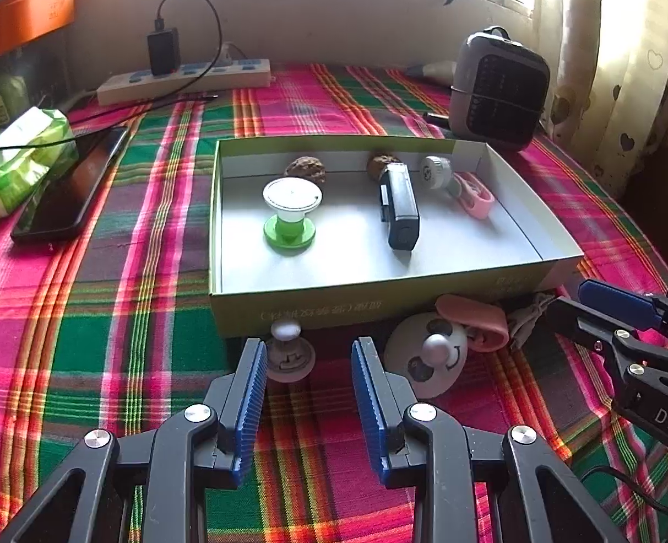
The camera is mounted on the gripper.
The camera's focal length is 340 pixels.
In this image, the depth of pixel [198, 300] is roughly 7.0 inches.
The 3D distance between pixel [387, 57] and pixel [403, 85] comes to 4.0 inches.
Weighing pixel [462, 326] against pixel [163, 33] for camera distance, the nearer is pixel [462, 326].
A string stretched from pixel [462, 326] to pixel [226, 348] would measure 4.7 inches.
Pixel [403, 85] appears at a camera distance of 19.3 inches.
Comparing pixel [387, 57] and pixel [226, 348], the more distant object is pixel [387, 57].
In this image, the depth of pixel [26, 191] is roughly 8.0 inches.
